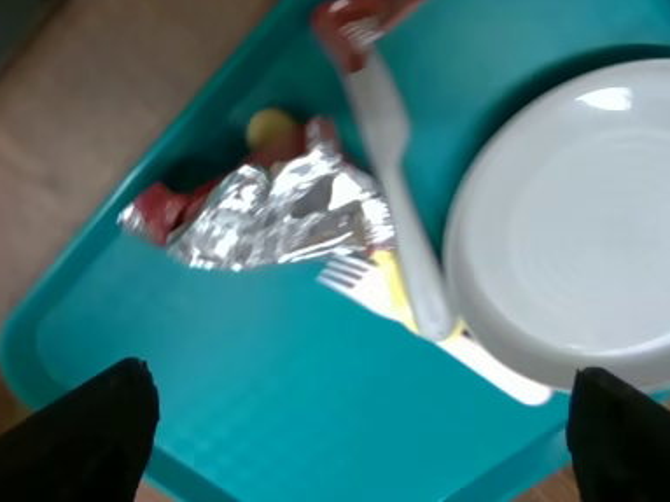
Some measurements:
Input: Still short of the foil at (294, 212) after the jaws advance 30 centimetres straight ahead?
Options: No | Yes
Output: No
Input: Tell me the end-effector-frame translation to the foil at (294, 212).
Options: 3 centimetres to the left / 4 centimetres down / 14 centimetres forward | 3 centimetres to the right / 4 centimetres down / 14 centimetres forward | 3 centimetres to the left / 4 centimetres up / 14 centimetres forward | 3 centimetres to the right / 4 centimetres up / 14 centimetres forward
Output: 3 centimetres to the left / 4 centimetres down / 14 centimetres forward
